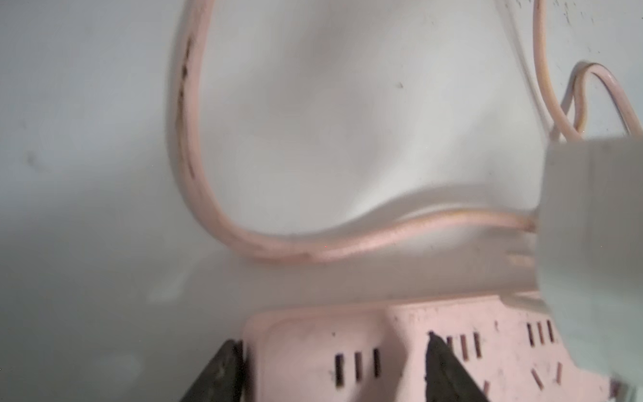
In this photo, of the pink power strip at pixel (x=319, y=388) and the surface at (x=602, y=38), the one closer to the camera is the pink power strip at pixel (x=319, y=388).
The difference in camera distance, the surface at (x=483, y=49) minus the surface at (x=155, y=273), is 9 centimetres.
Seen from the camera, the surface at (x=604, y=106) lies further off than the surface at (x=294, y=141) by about 12 centimetres.
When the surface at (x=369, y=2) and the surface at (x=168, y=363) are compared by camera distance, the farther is the surface at (x=369, y=2).
